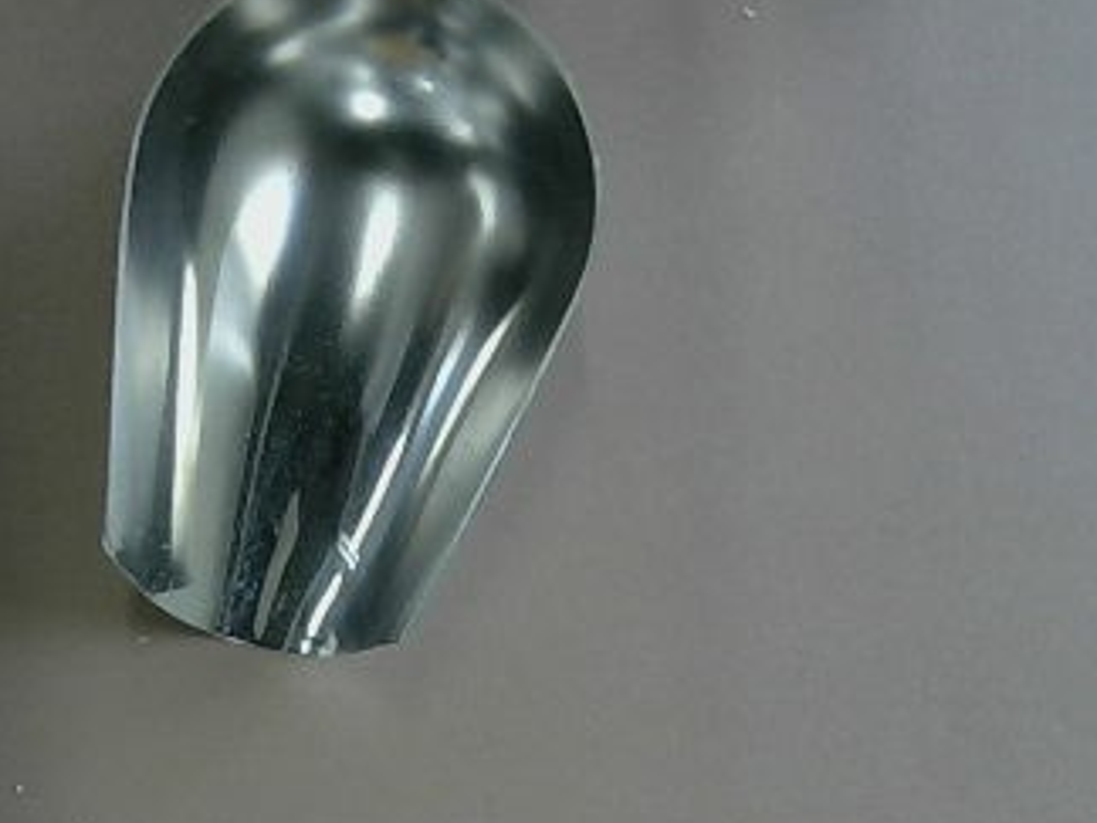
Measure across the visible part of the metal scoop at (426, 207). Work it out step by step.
True size: about 9.6 cm
Opposite edges: (128, 188), (594, 218)
Size in the image = sqrt((594 - 128)^2 + (218 - 188)^2) = 467 px
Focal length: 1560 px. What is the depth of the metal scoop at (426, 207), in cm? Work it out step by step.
Depth = focal length * true size / size in the image = 1560 * 9.6 / 467 = 32.1 cm
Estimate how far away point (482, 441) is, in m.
0.339
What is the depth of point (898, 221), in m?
0.369
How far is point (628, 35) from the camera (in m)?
0.365
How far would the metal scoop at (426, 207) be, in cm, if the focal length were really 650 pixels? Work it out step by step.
Depth = focal length * true size / size in the image = 650 * 9.6 / 467 = 13.4 cm
